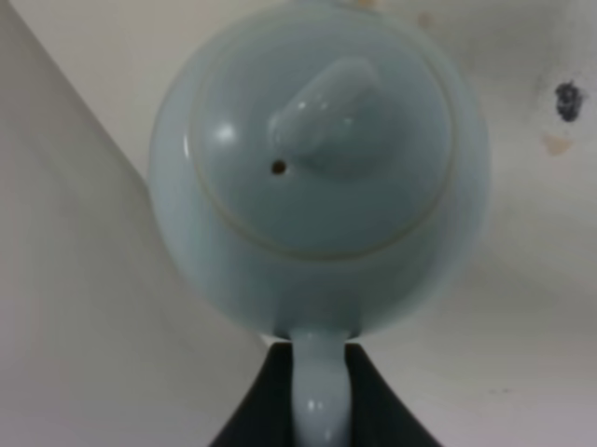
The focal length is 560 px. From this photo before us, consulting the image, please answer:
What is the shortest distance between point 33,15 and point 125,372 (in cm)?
20.0

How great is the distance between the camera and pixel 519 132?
191mm

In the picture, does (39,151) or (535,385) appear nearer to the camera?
(535,385)

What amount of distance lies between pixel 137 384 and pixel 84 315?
2.00 inches

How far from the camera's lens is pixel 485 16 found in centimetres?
18.0

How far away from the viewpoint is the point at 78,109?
12.05 inches

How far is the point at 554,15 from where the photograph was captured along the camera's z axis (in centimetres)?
16.9

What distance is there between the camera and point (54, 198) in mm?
327

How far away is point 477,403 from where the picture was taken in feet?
0.841

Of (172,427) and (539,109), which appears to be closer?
(539,109)

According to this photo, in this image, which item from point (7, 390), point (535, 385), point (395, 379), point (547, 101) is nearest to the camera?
point (547, 101)

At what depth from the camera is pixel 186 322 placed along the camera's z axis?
34.4 centimetres

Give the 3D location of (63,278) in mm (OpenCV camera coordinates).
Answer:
(-136, 29, 324)

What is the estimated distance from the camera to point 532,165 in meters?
0.194

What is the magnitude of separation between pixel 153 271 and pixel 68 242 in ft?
0.164

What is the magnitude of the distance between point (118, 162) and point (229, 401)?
16.2 cm

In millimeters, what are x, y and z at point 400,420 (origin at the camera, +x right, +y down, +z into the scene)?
(15, 30, 89)
